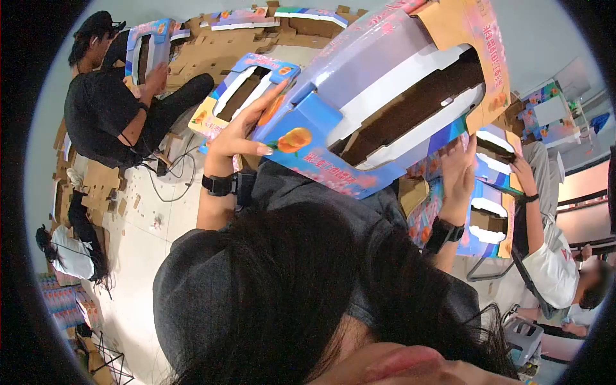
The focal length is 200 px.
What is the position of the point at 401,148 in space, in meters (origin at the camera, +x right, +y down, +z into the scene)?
(0.128, -0.069, 0.302)

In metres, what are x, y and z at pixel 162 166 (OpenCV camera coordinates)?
(-0.903, -0.134, 0.824)

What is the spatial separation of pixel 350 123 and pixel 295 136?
0.248 ft

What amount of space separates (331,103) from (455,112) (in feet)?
0.656

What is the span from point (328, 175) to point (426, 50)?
24.8cm

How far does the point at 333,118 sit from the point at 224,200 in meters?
0.231

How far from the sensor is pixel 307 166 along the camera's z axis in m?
0.313

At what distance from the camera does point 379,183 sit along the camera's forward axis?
1.210 feet

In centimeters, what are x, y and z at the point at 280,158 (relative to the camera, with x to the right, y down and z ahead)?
(-6.5, -4.7, 28.5)

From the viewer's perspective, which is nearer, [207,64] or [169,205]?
[169,205]

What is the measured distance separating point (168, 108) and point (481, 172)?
1.566m

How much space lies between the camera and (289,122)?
23.5cm

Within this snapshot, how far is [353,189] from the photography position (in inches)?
14.92

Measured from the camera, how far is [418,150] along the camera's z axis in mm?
308

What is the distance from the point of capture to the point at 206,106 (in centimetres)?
54.2

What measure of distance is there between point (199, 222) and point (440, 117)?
0.451m

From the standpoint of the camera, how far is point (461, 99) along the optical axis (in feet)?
0.721

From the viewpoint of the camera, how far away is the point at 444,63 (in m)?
0.174

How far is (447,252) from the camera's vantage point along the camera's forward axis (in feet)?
1.102
